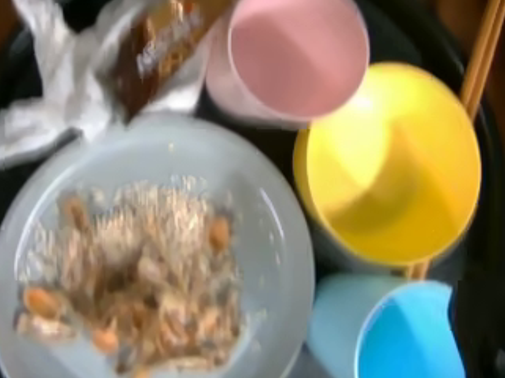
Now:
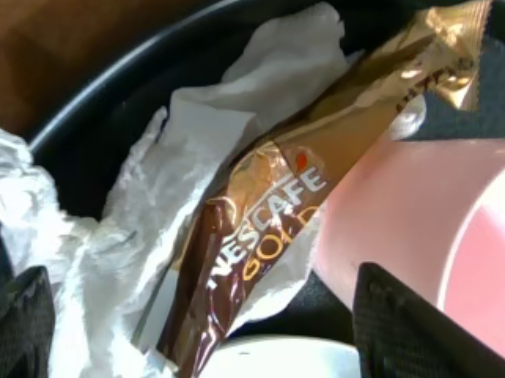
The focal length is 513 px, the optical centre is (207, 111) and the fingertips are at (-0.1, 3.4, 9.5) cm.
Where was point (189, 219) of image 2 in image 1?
[127, 25]
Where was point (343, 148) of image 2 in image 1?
[211, 0]
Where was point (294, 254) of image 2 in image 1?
[192, 68]
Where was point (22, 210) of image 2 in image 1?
[45, 19]
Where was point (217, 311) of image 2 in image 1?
[145, 83]
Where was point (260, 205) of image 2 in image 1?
[168, 28]
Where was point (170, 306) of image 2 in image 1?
[114, 65]
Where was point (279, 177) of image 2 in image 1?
[178, 14]
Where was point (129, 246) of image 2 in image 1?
[97, 40]
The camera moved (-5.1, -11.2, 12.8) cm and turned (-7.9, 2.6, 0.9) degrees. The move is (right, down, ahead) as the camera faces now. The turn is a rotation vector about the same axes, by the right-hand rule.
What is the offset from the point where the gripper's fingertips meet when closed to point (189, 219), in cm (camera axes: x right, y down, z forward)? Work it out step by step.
In image 1: (127, 25)
Lens distortion: small
Corrected for the turn = (127, 25) rotated by (7.9, -2.6, -0.9) degrees = (98, -49)
Disparity in y = -49 − 219 = -268 px
Pixels from centre = -49 − 111 = -160 px
Depth = (focal length × move down − pixels from centre × move ahead) / disparity = (513 × (-11.2) − (-160) × 12.8) / (-268) = (-5745.6 − (-2048)) / (-268) = -3697.6 / (-268) = 13.8 cm
Right of the camera = (x − centre x) × depth / focal length = (189 − 207) × 13.8 / 513 = -0.5 cm
Down from the camera = (y − centre y) × depth / focal length = (219 − 111) × 13.8 / 513 = 2.9 cm
From the fingertips = (right, down, depth) − fingertips = (-0.5, 2.9, 13.8) − (-0.1, 3.4, 9.5) = (-0.4, -0.5, 4.3) cm
Between the fingers? no
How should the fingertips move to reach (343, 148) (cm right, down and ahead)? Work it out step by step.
In image 1: (211, 0)
Lens distortion: small
Corrected for the turn = (211, 0) rotated by (7.9, -2.6, -0.9) degrees = (185, -77)
Disparity in y = -77 − 148 = -225 px
Pixels from centre = -77 − 111 = -188 px
Depth = (focal length × move down − pixels from centre × move ahead) / disparity = (513 × (-11.2) − (-188) × 12.8) / (-225) = (-5745.6 − (-2406.4)) / (-225) = -3339.2 / (-225) = 14.8 cm
Right of the camera = (x − centre x) × depth / focal length = (343 − 207) × 14.8 / 513 = 3.9 cm
Down from the camera = (y − centre y) × depth / focal length = (148 − 111) × 14.8 / 513 = 1.1 cm
From the fingertips = (right, down, depth) − fingertips = (3.9, 1.1, 14.8) − (-0.1, 3.4, 9.5) = (4.0, -2.3, 5.3) cm
Between the fingers? no
